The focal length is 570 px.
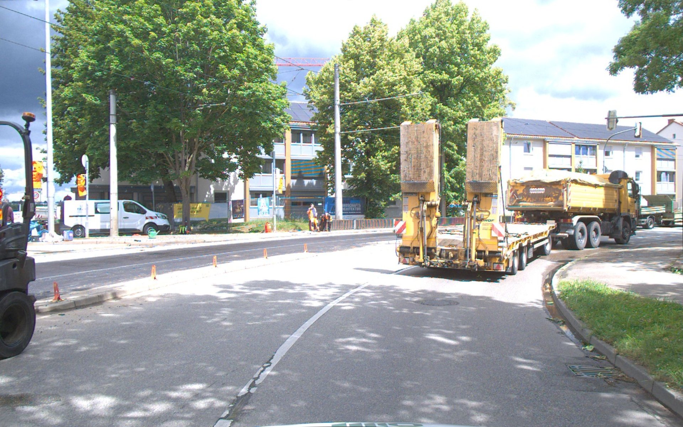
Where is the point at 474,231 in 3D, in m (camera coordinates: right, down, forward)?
(2.76, 0.44, 12.48)

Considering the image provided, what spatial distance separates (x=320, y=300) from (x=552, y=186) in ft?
49.7

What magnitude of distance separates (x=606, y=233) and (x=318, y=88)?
24.5 metres

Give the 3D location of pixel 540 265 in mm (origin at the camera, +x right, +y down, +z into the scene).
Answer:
(5664, 1545, 16840)

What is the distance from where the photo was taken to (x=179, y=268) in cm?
1459

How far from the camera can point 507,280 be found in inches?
507

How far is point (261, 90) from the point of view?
91.0 ft

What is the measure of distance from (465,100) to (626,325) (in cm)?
4026

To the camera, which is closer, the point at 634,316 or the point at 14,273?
the point at 14,273

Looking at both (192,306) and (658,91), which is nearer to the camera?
(192,306)

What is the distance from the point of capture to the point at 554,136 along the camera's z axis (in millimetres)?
61597

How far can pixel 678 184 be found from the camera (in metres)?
75.8

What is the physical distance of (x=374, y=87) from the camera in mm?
38571

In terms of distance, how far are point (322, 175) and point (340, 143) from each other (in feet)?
31.5

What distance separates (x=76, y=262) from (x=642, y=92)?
93.6ft

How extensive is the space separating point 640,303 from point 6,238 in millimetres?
7754

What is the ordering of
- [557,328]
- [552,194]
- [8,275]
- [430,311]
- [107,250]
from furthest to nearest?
1. [552,194]
2. [107,250]
3. [430,311]
4. [557,328]
5. [8,275]

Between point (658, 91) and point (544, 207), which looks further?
point (658, 91)

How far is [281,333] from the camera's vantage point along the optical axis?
23.4 ft

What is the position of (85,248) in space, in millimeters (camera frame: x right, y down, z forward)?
(-9317, 1321, 20436)

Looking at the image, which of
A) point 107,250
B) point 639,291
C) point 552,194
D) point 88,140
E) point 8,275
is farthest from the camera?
point 88,140

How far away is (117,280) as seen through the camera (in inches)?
475

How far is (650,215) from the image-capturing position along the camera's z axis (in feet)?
128
